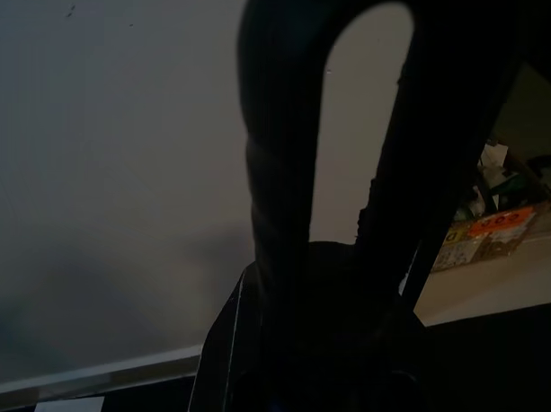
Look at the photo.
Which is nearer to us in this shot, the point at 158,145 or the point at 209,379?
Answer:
point at 209,379
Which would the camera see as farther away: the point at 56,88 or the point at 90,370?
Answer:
point at 90,370
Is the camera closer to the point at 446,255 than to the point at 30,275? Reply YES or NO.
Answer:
NO.
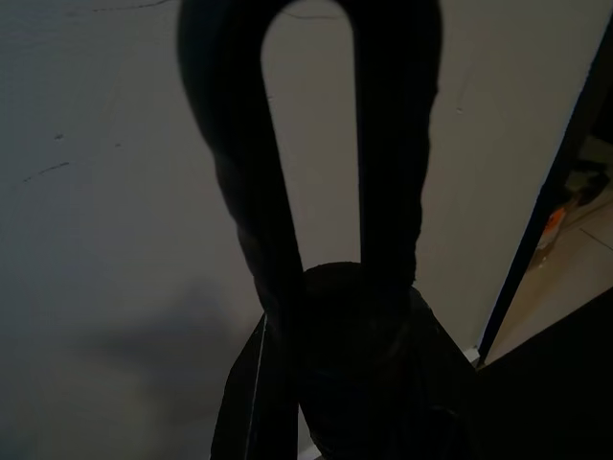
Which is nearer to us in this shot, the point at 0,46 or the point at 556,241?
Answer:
point at 0,46
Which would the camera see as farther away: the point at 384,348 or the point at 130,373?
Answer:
point at 130,373
